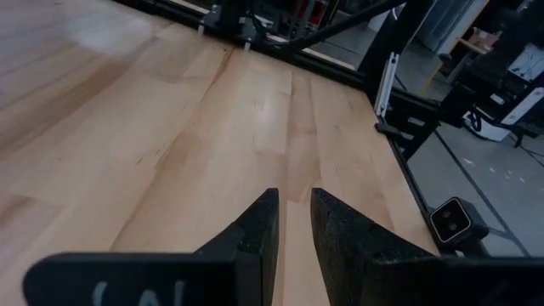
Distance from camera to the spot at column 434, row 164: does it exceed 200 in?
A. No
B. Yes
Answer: A
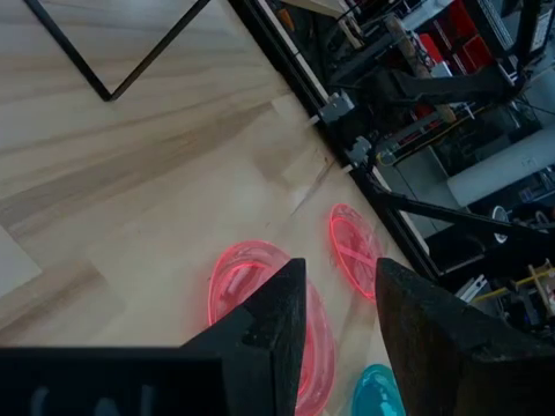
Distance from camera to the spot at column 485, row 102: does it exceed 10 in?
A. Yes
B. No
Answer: A
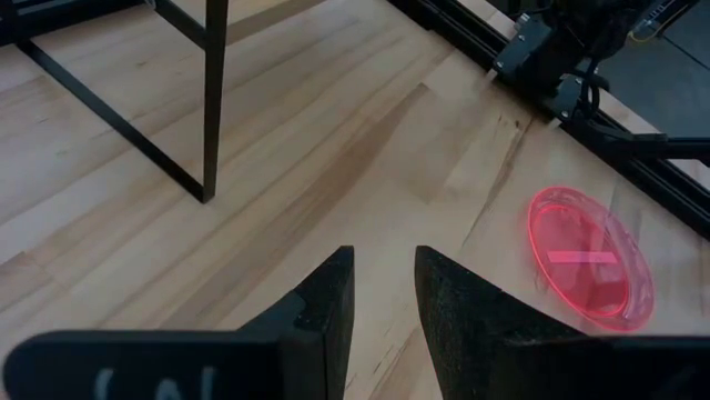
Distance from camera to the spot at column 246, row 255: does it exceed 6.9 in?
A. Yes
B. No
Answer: A
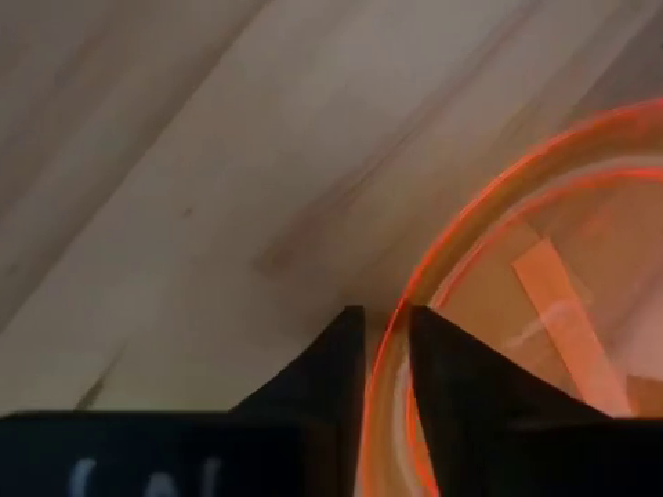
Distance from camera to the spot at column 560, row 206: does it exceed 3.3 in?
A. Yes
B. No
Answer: A
